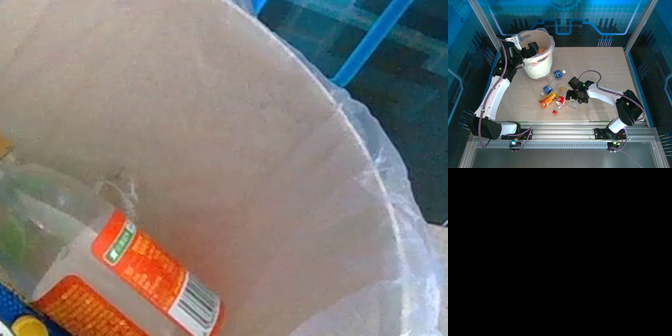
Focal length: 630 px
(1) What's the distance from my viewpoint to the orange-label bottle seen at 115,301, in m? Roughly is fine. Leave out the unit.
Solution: 0.29
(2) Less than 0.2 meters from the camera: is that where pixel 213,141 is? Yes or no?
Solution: no
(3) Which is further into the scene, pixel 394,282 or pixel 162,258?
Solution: pixel 162,258
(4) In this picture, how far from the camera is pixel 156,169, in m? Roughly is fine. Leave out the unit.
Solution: 0.37
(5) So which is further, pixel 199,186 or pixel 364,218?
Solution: pixel 199,186
